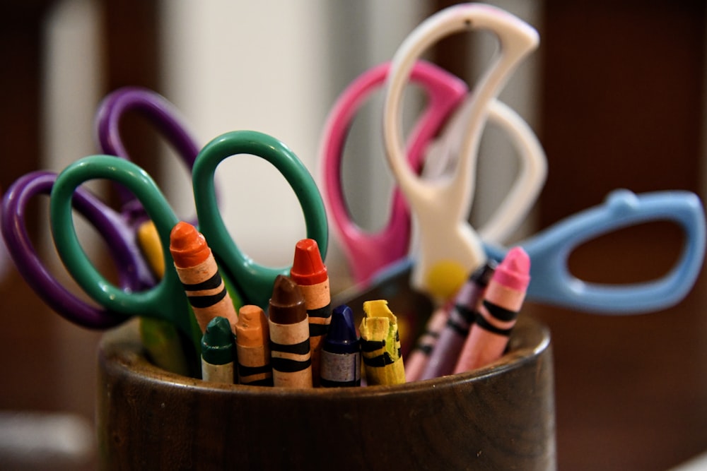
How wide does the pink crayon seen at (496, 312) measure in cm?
0.9 cm

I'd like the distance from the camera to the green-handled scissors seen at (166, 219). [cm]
27.9 cm, roughly.

